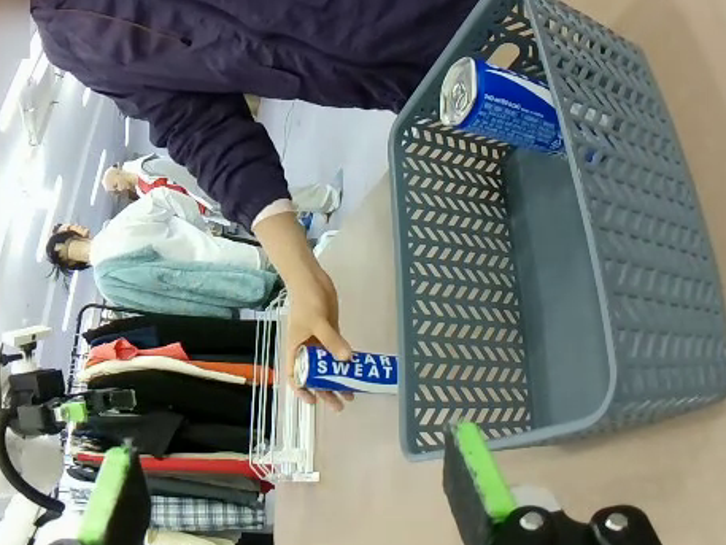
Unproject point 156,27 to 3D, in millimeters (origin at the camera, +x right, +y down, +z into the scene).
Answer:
(-240, -292, 616)

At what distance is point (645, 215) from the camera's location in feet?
1.15

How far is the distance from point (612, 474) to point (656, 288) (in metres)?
0.21

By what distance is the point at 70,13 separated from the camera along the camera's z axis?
585 mm

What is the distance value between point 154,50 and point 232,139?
0.17m

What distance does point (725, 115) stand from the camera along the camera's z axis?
0.37 metres

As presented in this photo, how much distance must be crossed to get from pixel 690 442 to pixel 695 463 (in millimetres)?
17

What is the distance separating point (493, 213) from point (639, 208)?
0.25 metres

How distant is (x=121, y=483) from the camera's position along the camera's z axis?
112mm

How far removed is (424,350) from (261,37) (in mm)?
409

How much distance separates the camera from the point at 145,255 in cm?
185.7

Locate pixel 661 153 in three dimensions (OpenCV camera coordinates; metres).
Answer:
(0.229, -0.088, 0.396)

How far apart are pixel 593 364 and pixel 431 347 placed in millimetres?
145

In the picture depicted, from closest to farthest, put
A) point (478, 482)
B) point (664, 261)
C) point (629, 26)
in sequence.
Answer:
point (478, 482)
point (664, 261)
point (629, 26)

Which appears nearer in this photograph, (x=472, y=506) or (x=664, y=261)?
(x=472, y=506)

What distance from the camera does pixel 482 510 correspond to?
0.11 m

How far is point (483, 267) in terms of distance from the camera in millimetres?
564

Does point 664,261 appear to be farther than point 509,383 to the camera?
No

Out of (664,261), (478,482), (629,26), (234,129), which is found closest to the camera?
(478,482)

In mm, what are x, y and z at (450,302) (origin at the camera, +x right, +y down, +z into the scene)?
(81, 28, 532)

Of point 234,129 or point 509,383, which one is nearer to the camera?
point 509,383

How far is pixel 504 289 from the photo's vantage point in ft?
1.86

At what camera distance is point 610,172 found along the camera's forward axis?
0.35 m
